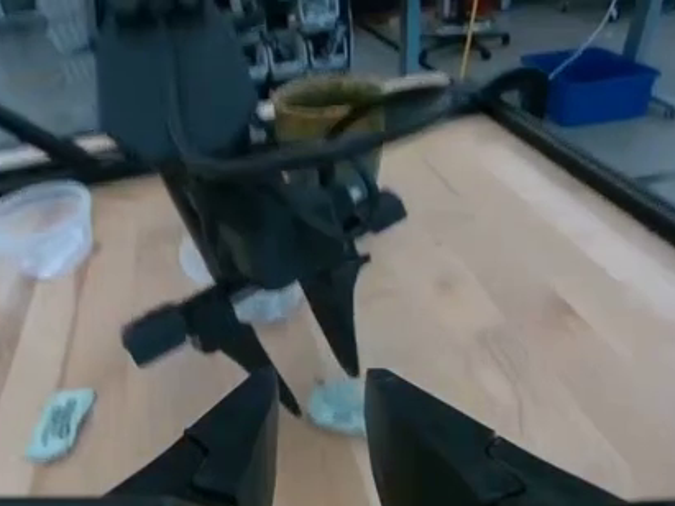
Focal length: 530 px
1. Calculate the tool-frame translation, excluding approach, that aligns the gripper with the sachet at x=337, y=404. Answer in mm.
Right by 34 millimeters, down by 127 millimeters
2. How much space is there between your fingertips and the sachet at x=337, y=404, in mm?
Approx. 238 millimeters
